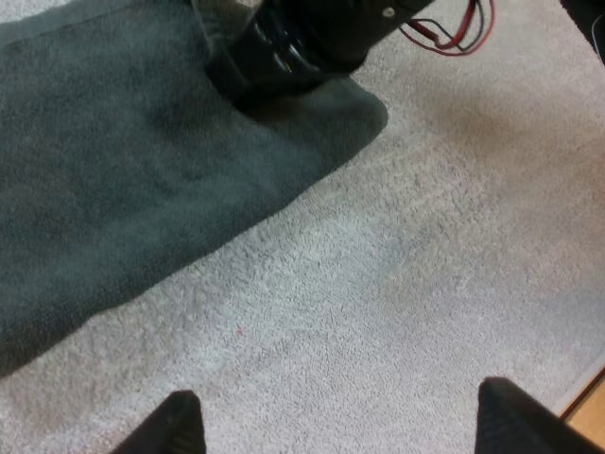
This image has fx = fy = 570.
**Question:** What's the depth of the surface at [563, 305] in this frame? Roughly is fine.
**Answer:** 0.43 m

**Question:** What's the depth of the surface at [458, 380] in this frame? Roughly is fine.
**Answer:** 0.36 m

**Question:** What's the depth of the surface at [456, 58] in this frame? Roughly is fine.
**Answer:** 0.46 m

**Question:** What's the depth of the surface at [128, 392] in this frame? Roughly is fine.
**Answer:** 0.28 m

**Question:** What's the depth of the surface at [377, 164] in this frame? Roughly is fine.
**Answer:** 0.39 m

**Question:** What's the depth of the surface at [109, 402] in this frame? Roughly is fine.
**Answer:** 0.27 m

**Question:** Range to the surface at [102, 207]? Roughly is fine.
**Answer:** 0.31 m

**Question:** Can you estimate how far the surface at [102, 207] is from the surface at [456, 58]? Roughly is fine.
**Answer:** 0.30 m

